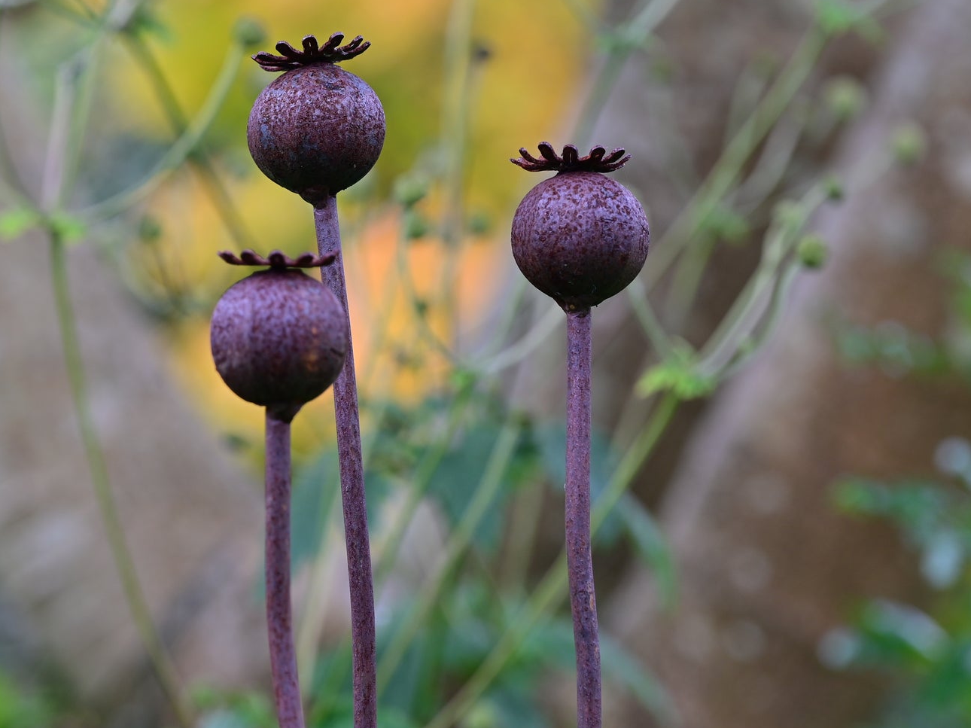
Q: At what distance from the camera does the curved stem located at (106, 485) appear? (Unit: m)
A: 0.547 m
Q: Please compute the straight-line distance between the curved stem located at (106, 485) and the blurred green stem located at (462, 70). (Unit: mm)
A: 175 mm
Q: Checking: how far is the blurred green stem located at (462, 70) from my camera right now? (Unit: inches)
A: 22.7 in
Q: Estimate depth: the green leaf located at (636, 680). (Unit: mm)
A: 567 mm
